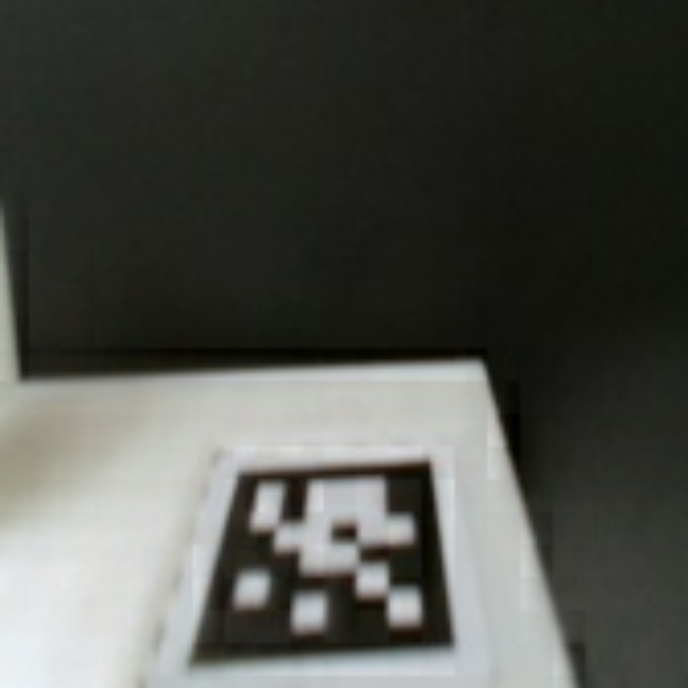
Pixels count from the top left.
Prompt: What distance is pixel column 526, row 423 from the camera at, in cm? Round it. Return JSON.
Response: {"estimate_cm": 9}

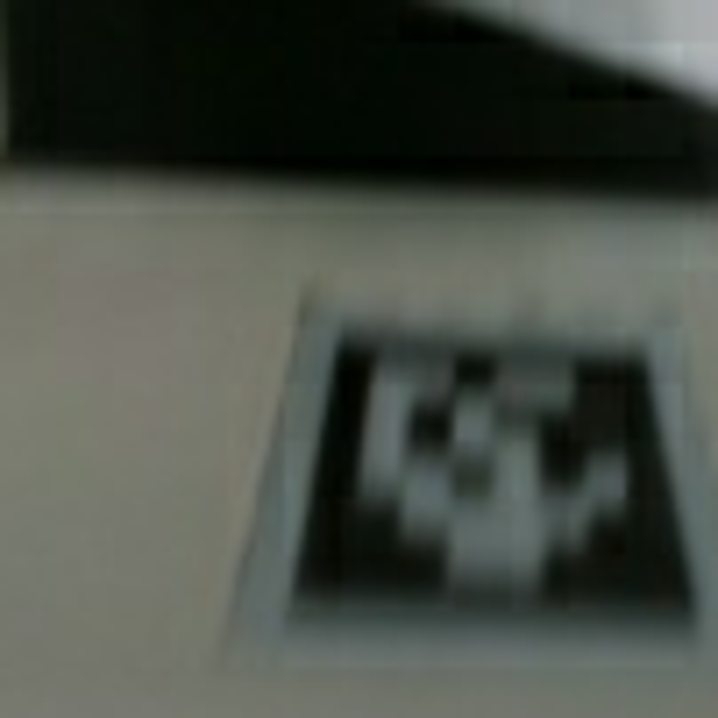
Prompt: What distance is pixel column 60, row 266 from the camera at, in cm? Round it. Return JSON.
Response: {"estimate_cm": 8}

